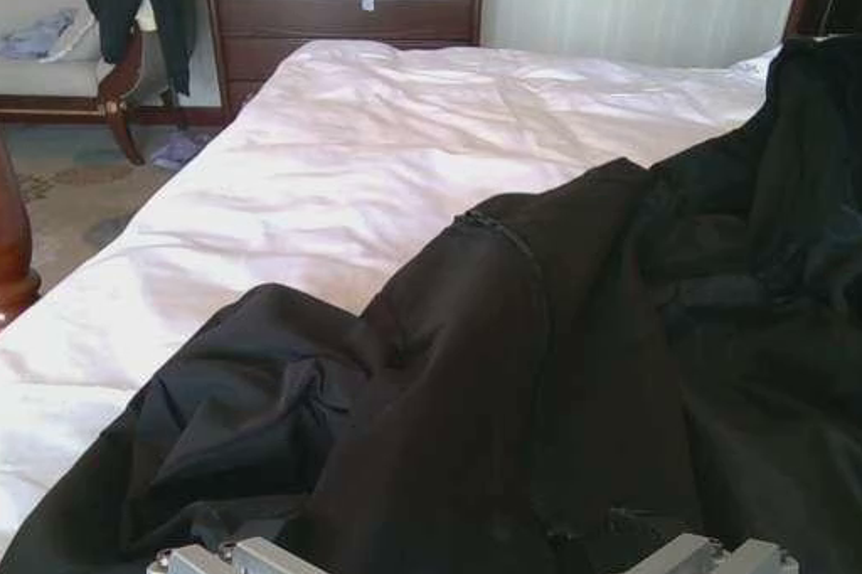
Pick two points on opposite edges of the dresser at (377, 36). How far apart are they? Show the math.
Actual span ≈ 113.4 cm
Opposite edges: (214, 36), (477, 36)
Span in pixels = 477 - 214 = 263 px
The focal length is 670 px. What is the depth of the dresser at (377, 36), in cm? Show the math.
Depth = focal length * actual span / span in pixels = 670 * 113.4 / 263 = 288.9 cm
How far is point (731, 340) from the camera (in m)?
0.411
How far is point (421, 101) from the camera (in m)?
1.087
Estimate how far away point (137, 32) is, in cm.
255.7
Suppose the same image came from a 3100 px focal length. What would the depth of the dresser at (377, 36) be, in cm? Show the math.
Depth = focal length * actual span / span in pixels = 3100 * 113.4 / 263 = 1336.7 cm
